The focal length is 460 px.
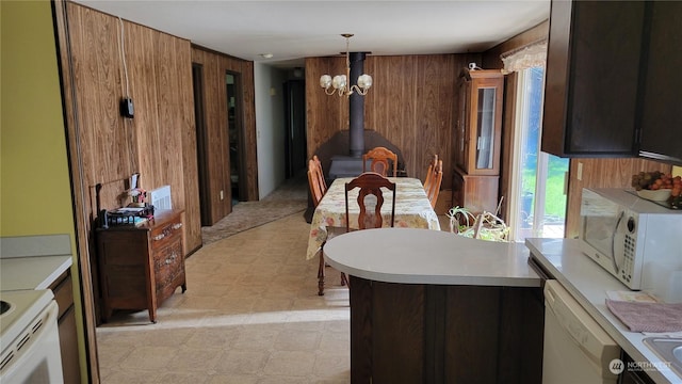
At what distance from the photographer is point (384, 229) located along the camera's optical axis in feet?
8.12

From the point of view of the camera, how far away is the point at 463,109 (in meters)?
5.84

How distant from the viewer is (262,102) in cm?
730

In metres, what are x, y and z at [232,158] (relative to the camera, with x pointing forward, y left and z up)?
(7.26, 1.70, 0.53)

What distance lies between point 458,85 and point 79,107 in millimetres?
4621

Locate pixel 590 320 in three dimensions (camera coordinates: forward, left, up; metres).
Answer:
(1.38, -0.74, -0.38)

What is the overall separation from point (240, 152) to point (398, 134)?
7.68 ft

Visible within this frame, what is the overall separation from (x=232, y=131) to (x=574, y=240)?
5.71 metres

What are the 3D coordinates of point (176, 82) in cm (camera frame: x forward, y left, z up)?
(431, 153, 102)

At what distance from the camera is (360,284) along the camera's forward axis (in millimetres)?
1984

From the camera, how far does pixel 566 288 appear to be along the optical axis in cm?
158

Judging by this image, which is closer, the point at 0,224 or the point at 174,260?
the point at 0,224

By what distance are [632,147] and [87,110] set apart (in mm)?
3050

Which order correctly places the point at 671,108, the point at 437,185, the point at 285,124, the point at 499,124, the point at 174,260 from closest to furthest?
the point at 671,108, the point at 174,260, the point at 437,185, the point at 499,124, the point at 285,124

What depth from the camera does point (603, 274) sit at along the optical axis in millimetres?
1644

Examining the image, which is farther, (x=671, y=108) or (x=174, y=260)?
(x=174, y=260)

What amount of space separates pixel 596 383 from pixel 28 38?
7.74 ft

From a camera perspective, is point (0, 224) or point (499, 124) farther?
point (499, 124)

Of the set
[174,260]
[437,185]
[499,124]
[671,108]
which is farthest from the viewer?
[499,124]

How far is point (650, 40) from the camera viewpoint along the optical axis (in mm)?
1638

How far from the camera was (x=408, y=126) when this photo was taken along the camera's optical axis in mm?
6469

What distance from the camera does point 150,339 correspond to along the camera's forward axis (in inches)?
116

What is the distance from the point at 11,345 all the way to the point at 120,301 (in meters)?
1.83
